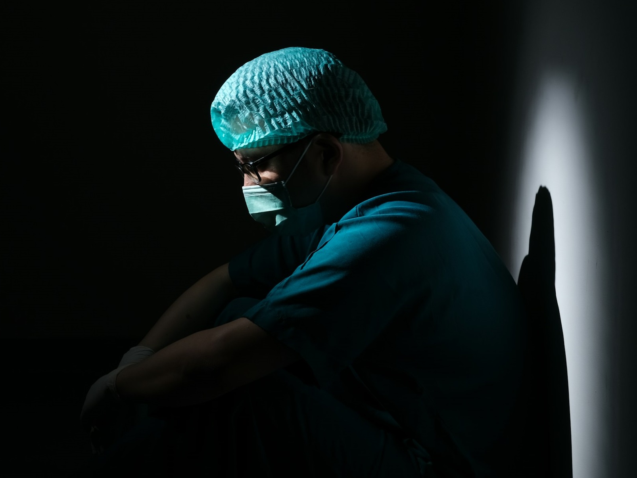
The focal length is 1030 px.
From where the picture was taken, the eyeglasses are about 1.48 m away.
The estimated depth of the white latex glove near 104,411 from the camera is 1.55 m.
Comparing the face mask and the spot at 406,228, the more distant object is the face mask.
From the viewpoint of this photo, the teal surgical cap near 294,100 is 1.44 m away.
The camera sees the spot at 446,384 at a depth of 1.34 m.
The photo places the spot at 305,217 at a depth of 1.50 m.
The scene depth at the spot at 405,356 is 1.34 m.
